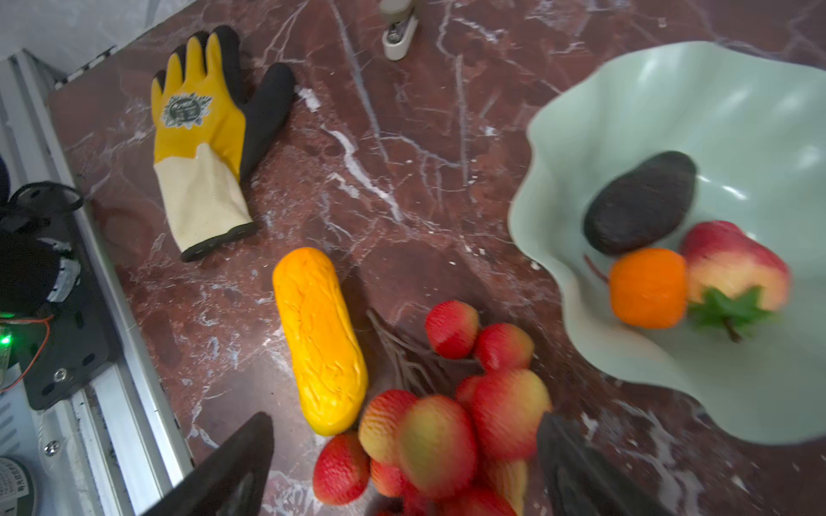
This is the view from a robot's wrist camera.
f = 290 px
- If a tracker's offset is estimated x minus true x (rightward positive), and it put the estimate on the red fruit located at [451, 321] when the truth was the dark avocado, is the offset negative or positive?
- Negative
- If you're looking at the red fruit located at [451, 321] in the image and want to look at the dark avocado next, which way do you shift your gaze, right or left?
- Right
- After applying np.flipud to the image, which would appear lower, the red fruit located at [451, 321] or the dark avocado?
- The dark avocado
- If y increases upward from the bottom of the image, is the y of the dark avocado minus the y of the red fruit located at [451, 321] negative or positive?
- Positive
